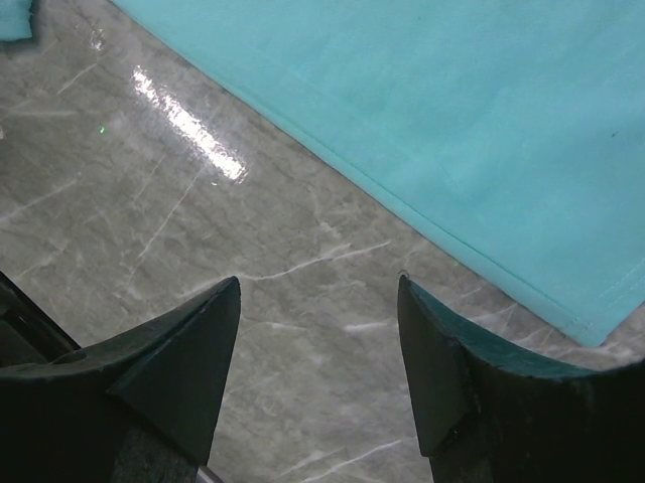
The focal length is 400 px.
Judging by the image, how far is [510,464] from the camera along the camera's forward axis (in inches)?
2.38

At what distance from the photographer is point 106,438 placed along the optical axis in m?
0.064

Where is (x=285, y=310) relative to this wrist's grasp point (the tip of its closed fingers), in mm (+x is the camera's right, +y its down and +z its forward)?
(-21, 23, 85)

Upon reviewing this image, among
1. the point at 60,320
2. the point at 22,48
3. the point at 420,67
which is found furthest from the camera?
the point at 60,320

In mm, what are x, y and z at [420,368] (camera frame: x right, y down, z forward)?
(25, 36, 109)

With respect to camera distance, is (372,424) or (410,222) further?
(372,424)

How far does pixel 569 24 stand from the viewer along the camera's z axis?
0.187 m

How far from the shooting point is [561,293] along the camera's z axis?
8.26 inches

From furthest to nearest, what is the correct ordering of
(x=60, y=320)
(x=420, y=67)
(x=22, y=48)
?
(x=60, y=320) > (x=22, y=48) > (x=420, y=67)

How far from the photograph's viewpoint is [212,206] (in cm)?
22.9

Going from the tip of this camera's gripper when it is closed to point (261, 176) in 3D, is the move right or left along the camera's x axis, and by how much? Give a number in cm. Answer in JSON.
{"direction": "left", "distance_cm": 3.3}

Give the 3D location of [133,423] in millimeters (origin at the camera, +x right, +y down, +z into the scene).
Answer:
(-36, 33, 71)

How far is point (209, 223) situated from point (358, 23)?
135mm

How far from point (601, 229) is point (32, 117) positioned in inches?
12.86

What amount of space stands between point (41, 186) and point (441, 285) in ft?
0.814

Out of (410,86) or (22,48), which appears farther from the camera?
(22,48)

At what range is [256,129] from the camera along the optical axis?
217mm

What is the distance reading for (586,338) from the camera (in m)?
0.212

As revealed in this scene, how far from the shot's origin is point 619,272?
0.668 ft

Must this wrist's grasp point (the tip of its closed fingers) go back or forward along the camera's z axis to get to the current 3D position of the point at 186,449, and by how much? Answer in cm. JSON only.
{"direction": "back", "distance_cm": 5.4}

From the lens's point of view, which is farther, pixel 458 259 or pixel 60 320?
pixel 60 320

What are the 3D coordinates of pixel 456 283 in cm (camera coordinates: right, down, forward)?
(6.9, 2.4, 21.7)

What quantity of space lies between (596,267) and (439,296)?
8.1 cm

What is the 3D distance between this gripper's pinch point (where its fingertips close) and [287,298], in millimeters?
87

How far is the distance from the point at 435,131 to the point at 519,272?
8.7 cm

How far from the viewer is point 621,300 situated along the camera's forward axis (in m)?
0.206

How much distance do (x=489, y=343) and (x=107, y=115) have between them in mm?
237
